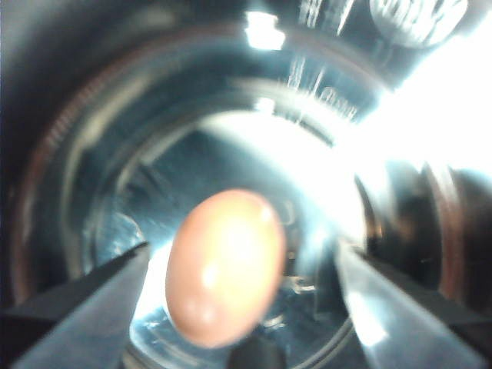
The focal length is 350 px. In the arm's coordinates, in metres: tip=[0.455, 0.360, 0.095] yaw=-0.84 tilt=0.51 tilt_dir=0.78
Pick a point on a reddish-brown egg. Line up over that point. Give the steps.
Reddish-brown egg: at (227, 265)
Where the gripper would land: (251, 250)
Offset right in the picture ≈ -0.008 m
Offset up in the picture ≈ -0.005 m
Picture right, in the arm's axes = (cos(yaw), sin(yaw)) = (cos(-0.84), sin(-0.84)) = (0.667, -0.745)
Picture up, in the arm's axes = (-sin(yaw), cos(yaw)) = (0.745, 0.667)
Move = offset right * picture right + offset up * picture up = -0.008 * (0.667, -0.745) + (-0.005) * (0.745, 0.667) = (-0.009, 0.003) m
Target = tip + move = (0.455, 0.360) + (-0.009, 0.003) = (0.446, 0.363) m
Length of the move = sqrt((-0.009)^2 + 0.003^2) = 0.009 m
Lined up before moving (within 0.02 m)? 0.009 < 0.02, so yes
